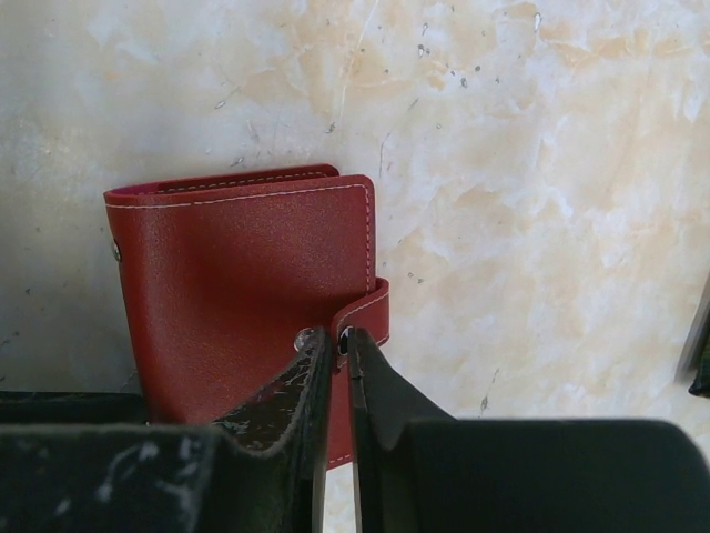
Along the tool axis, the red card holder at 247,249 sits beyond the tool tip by 0.017 metres.
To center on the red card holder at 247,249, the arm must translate left.
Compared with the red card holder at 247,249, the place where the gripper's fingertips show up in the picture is lower.
